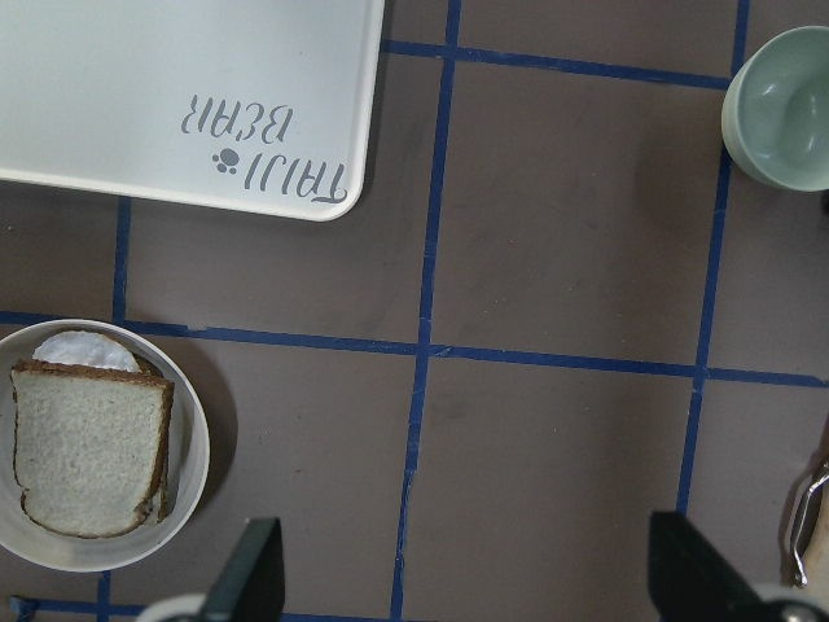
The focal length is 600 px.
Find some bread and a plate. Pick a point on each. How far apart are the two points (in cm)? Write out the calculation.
Bread: at (88, 447), depth ≈ 45.5 cm
Plate: at (196, 455), depth ≈ 49.0 cm
Gap across the image ≈ 7.1 cm
Depth gap = 49.0 - 45.5 = 3.5 cm
Distance = √(gap across the image² + depth gap²) = √(7.1² + 3.5²) = 7.9 cm
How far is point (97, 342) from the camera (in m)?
0.464
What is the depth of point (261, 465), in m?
0.500
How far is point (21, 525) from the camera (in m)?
0.485
